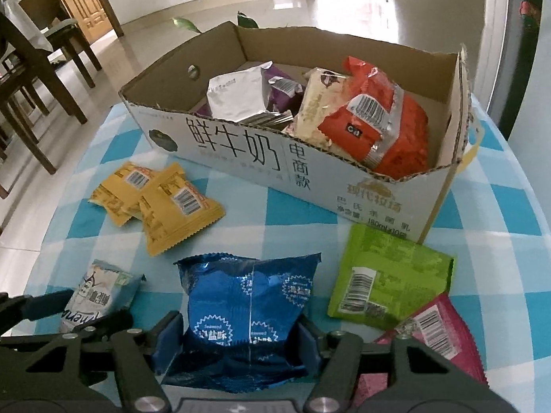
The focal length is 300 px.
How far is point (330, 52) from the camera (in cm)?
26.8
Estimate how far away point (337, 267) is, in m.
0.191
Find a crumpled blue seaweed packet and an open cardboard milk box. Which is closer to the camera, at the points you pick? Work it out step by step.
Crumpled blue seaweed packet: at (247, 295), depth ≈ 12.4 cm
Open cardboard milk box: at (247, 152), depth ≈ 20.9 cm
Comparison: 12.4 < 20.9
Answer: crumpled blue seaweed packet
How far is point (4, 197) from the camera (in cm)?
96.9
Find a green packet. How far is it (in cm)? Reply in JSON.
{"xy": [390, 283], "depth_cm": 16.4}
